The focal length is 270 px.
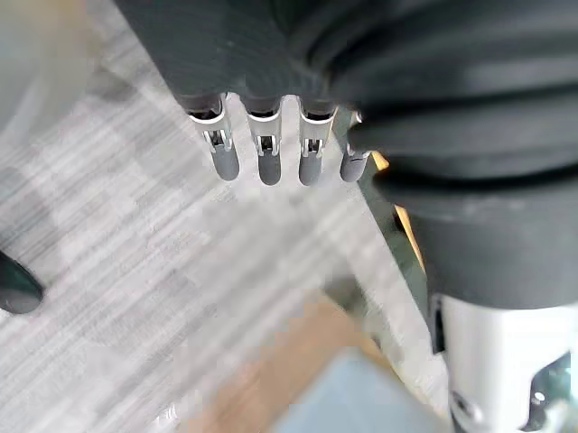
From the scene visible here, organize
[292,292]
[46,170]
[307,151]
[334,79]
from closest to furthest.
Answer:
[334,79], [307,151], [46,170], [292,292]

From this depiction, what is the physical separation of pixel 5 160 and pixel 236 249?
0.402m

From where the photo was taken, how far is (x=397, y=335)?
3.207ft

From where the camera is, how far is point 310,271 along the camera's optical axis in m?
0.721

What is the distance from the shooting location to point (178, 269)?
1.886 ft

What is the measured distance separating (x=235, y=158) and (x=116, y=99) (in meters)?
0.428

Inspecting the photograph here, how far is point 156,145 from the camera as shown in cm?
49.7

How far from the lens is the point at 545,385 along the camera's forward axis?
0.080 m

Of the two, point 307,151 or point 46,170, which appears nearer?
point 307,151

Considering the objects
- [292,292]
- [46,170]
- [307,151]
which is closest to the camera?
[307,151]

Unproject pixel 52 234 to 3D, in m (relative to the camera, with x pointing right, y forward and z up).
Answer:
(-0.421, 0.473, -0.015)

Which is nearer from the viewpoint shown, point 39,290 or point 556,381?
point 556,381

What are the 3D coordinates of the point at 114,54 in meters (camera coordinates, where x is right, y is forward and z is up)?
(-0.288, 0.433, 0.271)

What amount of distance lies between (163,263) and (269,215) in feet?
0.797

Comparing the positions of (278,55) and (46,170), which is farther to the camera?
(46,170)

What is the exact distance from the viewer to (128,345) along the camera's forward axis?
1.883 ft

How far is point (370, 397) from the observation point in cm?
49.1

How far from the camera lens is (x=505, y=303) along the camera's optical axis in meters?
0.064

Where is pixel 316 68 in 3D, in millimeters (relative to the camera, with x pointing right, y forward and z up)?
(5, 66, 38)

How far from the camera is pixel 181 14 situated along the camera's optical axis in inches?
2.54

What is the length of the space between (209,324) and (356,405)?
0.356 metres

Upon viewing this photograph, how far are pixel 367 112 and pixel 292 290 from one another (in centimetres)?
67.8

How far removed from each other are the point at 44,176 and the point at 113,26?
0.860 feet
